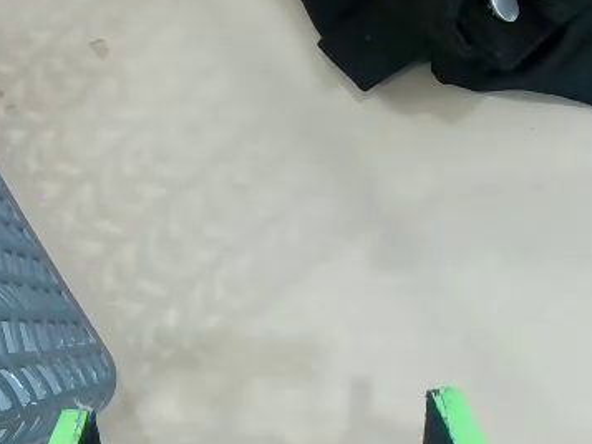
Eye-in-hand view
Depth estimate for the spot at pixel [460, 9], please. 19.3 cm
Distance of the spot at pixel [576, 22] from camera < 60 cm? Yep
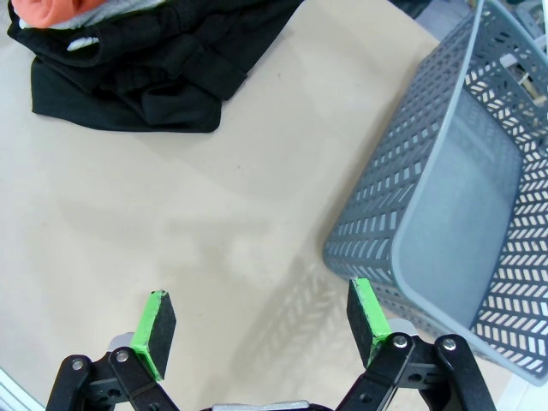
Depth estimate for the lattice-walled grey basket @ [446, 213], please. 28.8 cm
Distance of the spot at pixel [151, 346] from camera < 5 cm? Nope
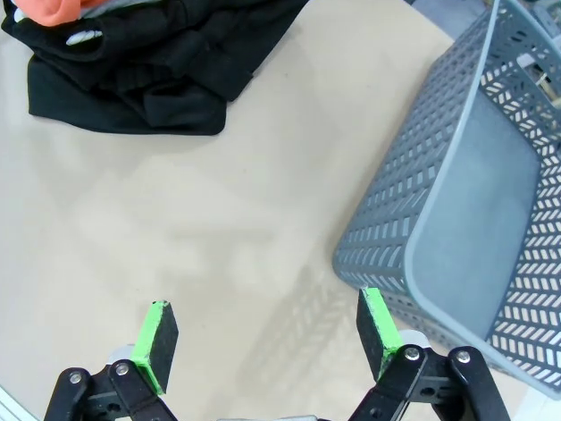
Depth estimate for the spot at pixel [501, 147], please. 31.6 cm
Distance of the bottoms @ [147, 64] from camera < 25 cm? Yep
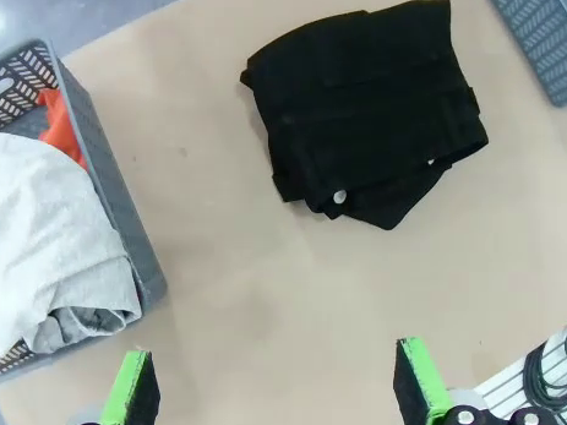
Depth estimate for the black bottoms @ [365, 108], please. 43.2 cm
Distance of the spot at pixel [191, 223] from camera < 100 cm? Yep
